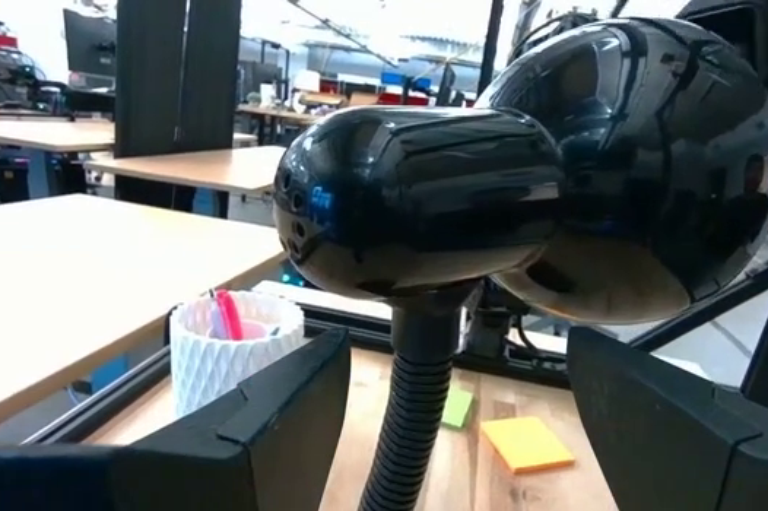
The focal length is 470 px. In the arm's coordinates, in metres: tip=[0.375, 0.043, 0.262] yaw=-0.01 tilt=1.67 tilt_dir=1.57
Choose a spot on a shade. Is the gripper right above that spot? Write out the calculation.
Shade: at (637, 161)
Where the gripper would land: (465, 349)
Gap right in the picture ≈ 0.040 m
Gap up in the picture ≈ 0.024 m
Picture right, in the arm's axes = (cos(yaw), sin(yaw)) = (cos(-0.01), sin(-0.01)) = (1.000, -0.010)
Picture up, in the arm's axes = (-sin(yaw), cos(yaw)) = (0.010, 1.000)
Move = gap right * picture right + gap up * picture up = 0.040 * (1.000, -0.010) + 0.024 * (0.010, 1.000) = (0.040, 0.024) m
New position = tip + move = (0.375, 0.043) + (0.040, 0.024) = (0.415, 0.067) m
Length of the move = sqrt(0.040^2 + 0.024^2) = 0.047 m
Lined up (within 0.02 m)? 0.047 >= 0.02, so no
